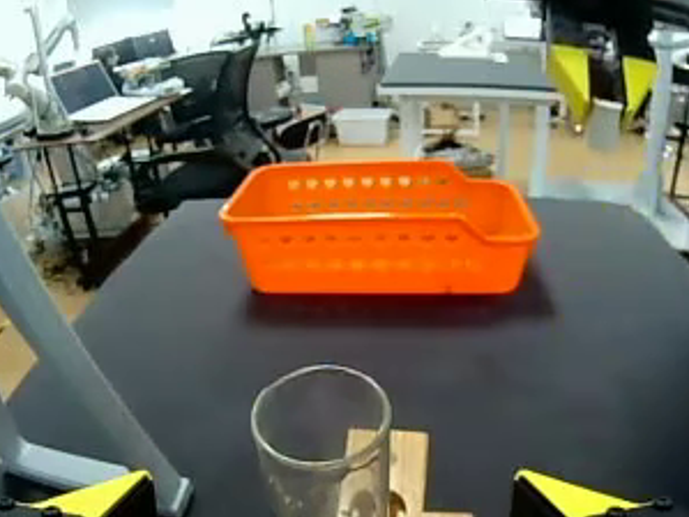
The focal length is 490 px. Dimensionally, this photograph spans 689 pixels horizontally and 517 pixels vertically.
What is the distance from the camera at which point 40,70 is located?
241.0cm

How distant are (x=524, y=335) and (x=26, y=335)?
0.37 m

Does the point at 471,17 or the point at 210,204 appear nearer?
the point at 210,204

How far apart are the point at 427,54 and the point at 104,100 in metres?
1.73

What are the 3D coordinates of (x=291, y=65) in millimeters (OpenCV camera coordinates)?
(-437, -1645, 3926)

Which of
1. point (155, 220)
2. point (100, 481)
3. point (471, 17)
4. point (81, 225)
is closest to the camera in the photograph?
point (100, 481)

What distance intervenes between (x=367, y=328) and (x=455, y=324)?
0.08 meters

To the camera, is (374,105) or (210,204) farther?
(374,105)

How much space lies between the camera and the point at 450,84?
5.342 ft

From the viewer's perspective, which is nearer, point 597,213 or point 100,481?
point 100,481

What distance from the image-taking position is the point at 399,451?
0.670 ft

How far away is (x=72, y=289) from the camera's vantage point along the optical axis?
2.06 m

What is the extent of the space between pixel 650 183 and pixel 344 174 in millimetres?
2154

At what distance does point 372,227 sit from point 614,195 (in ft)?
7.85

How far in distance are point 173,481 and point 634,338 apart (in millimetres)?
394

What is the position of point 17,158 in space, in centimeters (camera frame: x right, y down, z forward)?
(-309.4, -102.9, 384.8)

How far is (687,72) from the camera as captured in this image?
281.4 cm

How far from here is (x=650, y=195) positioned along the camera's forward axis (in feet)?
6.82

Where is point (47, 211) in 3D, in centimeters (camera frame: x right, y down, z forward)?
(-174.2, -31.3, 249.7)

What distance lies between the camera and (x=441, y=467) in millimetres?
291

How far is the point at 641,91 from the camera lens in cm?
21.3

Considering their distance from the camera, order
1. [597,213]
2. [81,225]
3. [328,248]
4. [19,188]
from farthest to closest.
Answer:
[19,188], [81,225], [597,213], [328,248]

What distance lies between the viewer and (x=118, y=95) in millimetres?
2128
